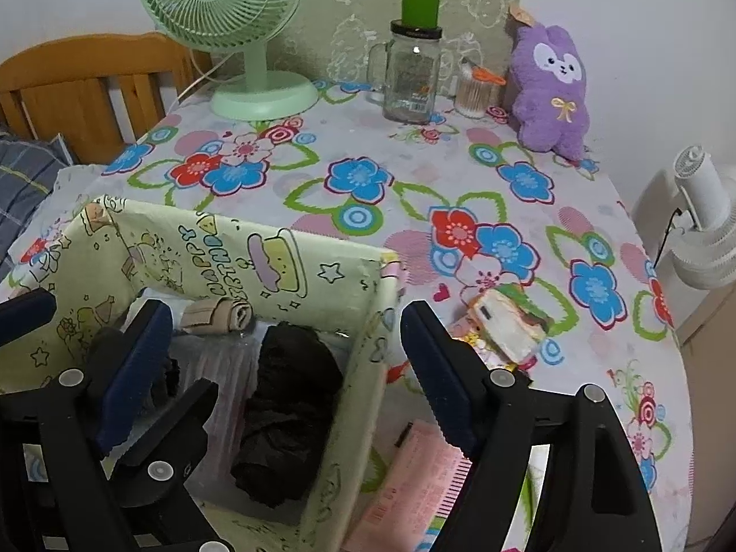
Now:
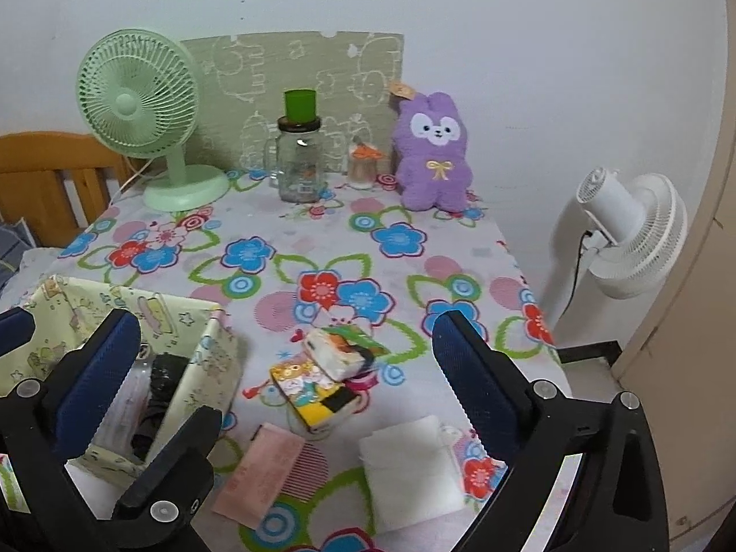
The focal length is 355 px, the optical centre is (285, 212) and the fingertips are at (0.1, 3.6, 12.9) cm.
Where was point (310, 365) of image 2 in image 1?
[474, 338]
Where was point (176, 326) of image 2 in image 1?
[308, 282]
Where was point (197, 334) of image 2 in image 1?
[345, 296]
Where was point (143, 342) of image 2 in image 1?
[242, 302]
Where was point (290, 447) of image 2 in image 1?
[449, 453]
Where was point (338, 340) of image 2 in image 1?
[516, 306]
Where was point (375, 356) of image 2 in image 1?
[549, 330]
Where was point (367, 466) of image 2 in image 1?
[533, 472]
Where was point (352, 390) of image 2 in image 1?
[520, 374]
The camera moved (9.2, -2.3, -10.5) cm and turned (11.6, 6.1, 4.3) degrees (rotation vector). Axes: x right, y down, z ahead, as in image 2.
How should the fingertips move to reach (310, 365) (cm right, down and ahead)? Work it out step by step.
Match in image 1: (474, 338)
Lens distortion: too large to triangulate
Depth by eye ≈ 30.4 cm
Right of the camera ≈ 2.3 cm
Down from the camera ≈ 14.1 cm
Offset = (right, down, depth) - fingertips = (2.3, 14.1, 30.4) - (0.1, 3.6, 12.9) = (2.2, 10.5, 17.5) cm
Between the fingers? no
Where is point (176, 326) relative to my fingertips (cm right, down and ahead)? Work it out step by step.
Match in image 1: (308, 282)
Lens distortion: too large to triangulate
Depth by eye ≈ 28.8 cm
Right of the camera ≈ -9.5 cm
Down from the camera ≈ 10.0 cm
Offset = (right, down, depth) - fingertips = (-9.5, 10.0, 28.8) - (0.1, 3.6, 12.9) = (-9.6, 6.4, 15.9) cm
Between the fingers? no
